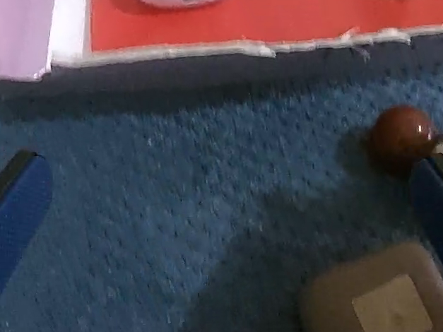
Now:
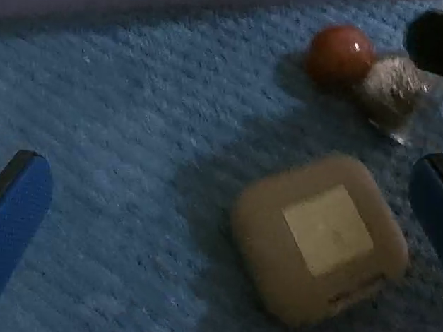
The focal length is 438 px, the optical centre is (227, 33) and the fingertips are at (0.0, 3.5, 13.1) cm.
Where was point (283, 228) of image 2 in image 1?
[349, 313]
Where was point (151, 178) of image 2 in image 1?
[220, 266]
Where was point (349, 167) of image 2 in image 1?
[411, 251]
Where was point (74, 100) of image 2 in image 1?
[139, 187]
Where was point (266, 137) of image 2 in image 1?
[331, 221]
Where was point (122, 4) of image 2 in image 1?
[183, 84]
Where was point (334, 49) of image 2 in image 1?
[397, 130]
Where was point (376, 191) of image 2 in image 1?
[436, 274]
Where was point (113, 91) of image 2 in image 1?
[178, 177]
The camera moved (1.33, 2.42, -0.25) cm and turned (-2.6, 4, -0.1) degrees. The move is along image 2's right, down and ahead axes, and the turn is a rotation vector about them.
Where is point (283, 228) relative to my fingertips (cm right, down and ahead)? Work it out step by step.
Same point in image 1: (349, 313)
Lens distortion: too large to triangulate
Depth: about 11.6 cm
Right of the camera: about 1.6 cm
Down from the camera: about 5.6 cm
From the fingertips = (right, down, depth) - fingertips = (1.6, 5.6, 11.6) - (0.0, 3.5, 13.1) = (1.6, 2.1, -1.5) cm
Between the fingers? maybe
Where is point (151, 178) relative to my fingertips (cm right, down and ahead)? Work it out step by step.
Same point in image 1: (220, 266)
Lens distortion: too large to triangulate
Depth: about 13.7 cm
Right of the camera: about -2.5 cm
Down from the camera: about 4.8 cm
From the fingertips = (right, down, depth) - fingertips = (-2.5, 4.8, 13.7) - (0.0, 3.5, 13.1) = (-2.5, 1.3, 0.6) cm
Between the fingers? maybe
